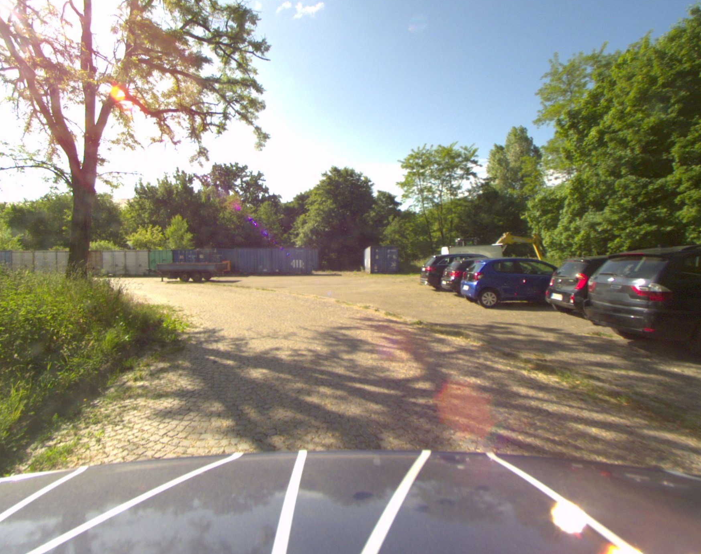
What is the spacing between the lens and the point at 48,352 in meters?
4.58

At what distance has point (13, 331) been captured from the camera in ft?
12.7

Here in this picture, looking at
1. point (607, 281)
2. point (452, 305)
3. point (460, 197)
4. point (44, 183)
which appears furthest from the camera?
point (460, 197)

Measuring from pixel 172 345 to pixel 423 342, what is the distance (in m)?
4.96

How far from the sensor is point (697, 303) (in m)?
5.78

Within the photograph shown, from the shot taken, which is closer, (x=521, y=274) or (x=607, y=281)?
(x=607, y=281)

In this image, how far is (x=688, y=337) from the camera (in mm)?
5795

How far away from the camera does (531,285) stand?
11229mm

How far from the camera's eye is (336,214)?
45531mm

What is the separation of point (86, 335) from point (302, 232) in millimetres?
43123

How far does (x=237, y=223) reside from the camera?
53917 millimetres

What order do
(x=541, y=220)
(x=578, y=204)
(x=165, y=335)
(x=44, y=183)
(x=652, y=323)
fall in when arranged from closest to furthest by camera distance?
1. (x=652, y=323)
2. (x=165, y=335)
3. (x=44, y=183)
4. (x=578, y=204)
5. (x=541, y=220)

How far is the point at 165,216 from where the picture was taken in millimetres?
55818

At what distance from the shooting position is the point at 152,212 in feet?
160

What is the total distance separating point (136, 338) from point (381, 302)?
8971 millimetres

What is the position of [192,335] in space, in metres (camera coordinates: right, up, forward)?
(-3.70, -1.35, 8.09)

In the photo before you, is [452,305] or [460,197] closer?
[452,305]

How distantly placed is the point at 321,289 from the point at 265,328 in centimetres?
1060

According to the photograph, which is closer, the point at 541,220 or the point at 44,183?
the point at 44,183

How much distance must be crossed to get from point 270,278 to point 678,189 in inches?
1004

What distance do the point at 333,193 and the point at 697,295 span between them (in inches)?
1805

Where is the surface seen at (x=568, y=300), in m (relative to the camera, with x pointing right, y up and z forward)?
(4.90, -0.53, 9.17)

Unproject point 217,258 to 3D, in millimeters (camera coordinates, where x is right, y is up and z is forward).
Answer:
(-12715, 1738, 33152)
